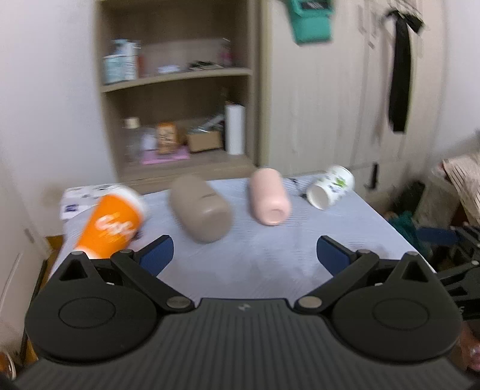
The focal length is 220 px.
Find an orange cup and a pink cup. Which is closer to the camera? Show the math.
Orange cup: pixel (109, 226), depth ≈ 27.8 cm
Pink cup: pixel (268, 199), depth ≈ 35.7 cm
Comparison: 27.8 < 35.7
Answer: orange cup
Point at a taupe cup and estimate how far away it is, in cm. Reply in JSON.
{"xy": [201, 208], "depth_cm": 30.9}
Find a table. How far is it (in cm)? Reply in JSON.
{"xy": [270, 258], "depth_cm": 31.5}
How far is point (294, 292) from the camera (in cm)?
26.2
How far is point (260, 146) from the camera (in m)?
0.74
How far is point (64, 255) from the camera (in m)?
0.29
